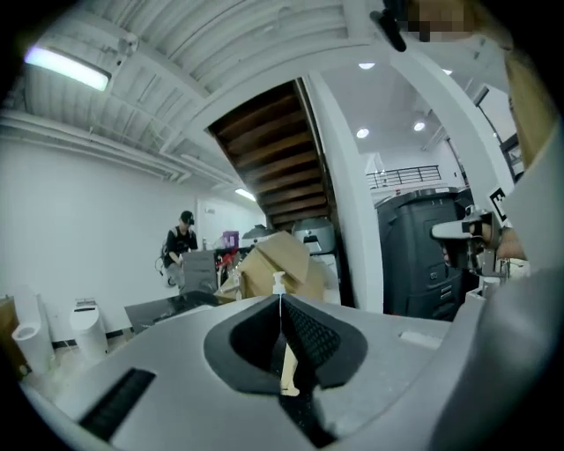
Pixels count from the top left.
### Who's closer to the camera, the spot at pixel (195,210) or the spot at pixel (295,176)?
spot at pixel (295,176)

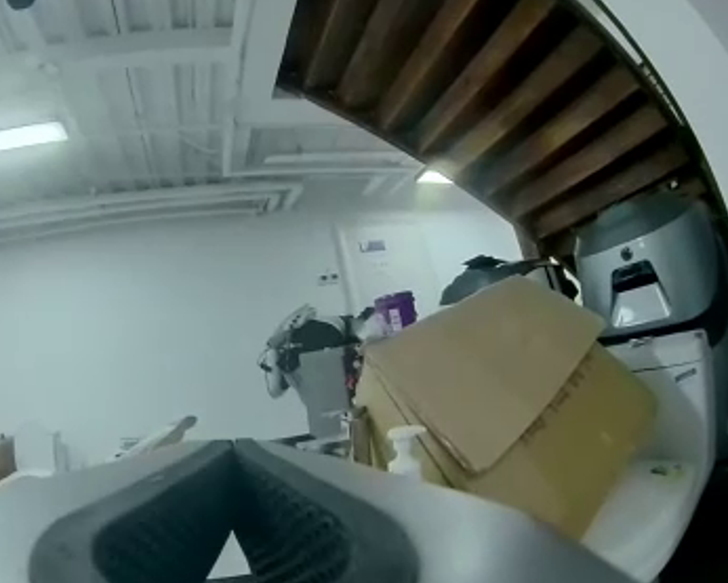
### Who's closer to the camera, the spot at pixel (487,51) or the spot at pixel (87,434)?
spot at pixel (487,51)

